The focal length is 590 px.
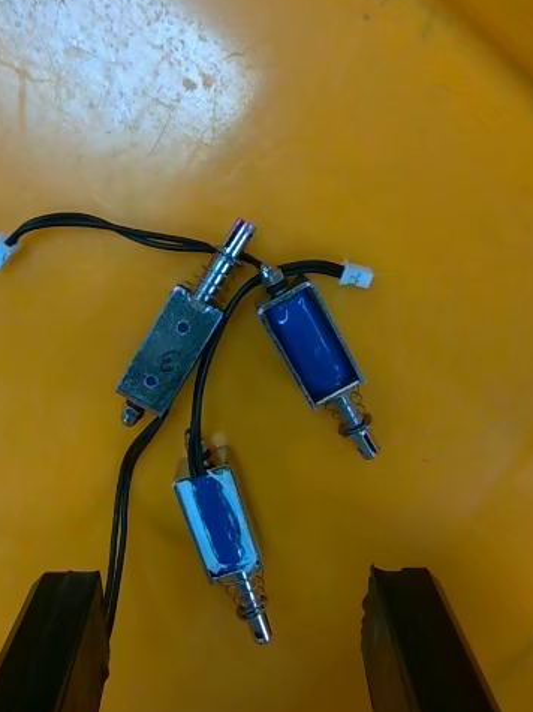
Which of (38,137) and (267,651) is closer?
(38,137)

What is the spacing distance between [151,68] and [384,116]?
6.0 centimetres

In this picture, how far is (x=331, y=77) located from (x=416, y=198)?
0.04 meters

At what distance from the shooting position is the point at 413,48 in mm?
146

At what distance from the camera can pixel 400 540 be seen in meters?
0.17

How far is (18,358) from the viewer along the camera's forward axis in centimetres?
15.2

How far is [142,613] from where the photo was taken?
172mm

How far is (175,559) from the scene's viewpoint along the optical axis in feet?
0.56

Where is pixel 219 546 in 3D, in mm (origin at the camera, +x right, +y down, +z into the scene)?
(-12, 48, 153)

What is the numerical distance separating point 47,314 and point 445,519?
0.12 metres

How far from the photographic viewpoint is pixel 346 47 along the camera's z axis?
144 millimetres

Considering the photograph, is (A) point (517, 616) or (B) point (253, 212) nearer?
(B) point (253, 212)

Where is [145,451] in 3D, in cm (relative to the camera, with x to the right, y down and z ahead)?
(-3.3, 2.6, 16.1)

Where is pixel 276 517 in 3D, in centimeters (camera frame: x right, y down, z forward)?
(0.3, 4.5, 16.9)

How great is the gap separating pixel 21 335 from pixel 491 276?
0.415 feet

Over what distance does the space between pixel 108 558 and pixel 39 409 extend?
4.7 cm

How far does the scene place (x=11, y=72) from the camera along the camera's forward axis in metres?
0.14

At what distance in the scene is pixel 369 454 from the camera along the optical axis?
16.0 cm

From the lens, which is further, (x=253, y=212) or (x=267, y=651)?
(x=267, y=651)

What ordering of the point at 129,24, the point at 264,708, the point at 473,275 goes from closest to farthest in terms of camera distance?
the point at 129,24 < the point at 473,275 < the point at 264,708

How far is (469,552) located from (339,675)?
53 mm

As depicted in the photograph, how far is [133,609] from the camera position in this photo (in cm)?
17.1

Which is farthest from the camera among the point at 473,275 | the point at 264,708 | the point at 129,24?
the point at 264,708
